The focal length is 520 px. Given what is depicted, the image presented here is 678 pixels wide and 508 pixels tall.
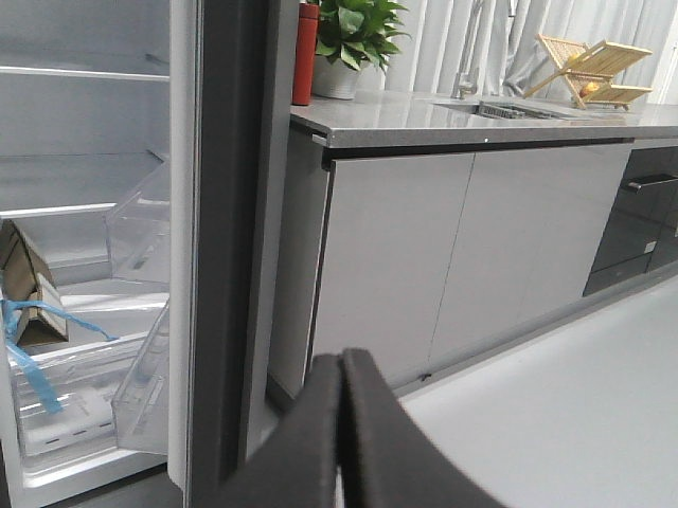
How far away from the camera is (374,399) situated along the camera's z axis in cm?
9.1

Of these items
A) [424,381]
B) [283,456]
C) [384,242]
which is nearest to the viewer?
[283,456]

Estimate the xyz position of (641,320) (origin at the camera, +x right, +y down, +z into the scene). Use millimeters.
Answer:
(1307, 339, 2293)

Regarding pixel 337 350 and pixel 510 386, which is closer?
pixel 337 350

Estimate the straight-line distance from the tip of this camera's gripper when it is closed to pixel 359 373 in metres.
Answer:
0.016

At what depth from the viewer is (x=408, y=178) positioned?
1.191m

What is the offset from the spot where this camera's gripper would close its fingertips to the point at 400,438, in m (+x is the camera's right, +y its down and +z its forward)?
(0.008, -0.002, -0.038)

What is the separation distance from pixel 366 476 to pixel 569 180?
5.862ft

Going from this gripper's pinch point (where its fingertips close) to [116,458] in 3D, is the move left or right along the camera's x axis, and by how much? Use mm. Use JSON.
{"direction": "left", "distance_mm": 539}

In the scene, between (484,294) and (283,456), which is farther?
(484,294)

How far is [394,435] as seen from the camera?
0.080 metres

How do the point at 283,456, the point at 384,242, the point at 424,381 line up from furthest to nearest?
the point at 424,381
the point at 384,242
the point at 283,456

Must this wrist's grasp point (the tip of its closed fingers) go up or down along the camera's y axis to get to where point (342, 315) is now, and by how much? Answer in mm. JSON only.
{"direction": "down", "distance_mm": 135}

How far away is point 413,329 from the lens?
138.5cm

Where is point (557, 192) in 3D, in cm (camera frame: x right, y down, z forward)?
(68.3, -16.2, 166.0)

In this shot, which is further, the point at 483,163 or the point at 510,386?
the point at 510,386

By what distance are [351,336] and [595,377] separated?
1139mm

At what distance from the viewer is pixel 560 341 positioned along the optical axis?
80.56 inches

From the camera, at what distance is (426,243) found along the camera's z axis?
1.310 metres

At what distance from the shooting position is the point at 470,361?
1.701m

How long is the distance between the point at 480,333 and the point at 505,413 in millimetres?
261

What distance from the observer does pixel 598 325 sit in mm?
2201

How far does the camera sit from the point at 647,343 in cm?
213.1

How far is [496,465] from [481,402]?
0.242m

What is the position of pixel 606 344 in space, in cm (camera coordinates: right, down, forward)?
(104.5, 40.3, 207.5)

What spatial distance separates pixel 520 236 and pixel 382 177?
66.1cm

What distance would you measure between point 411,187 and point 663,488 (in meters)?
1.108
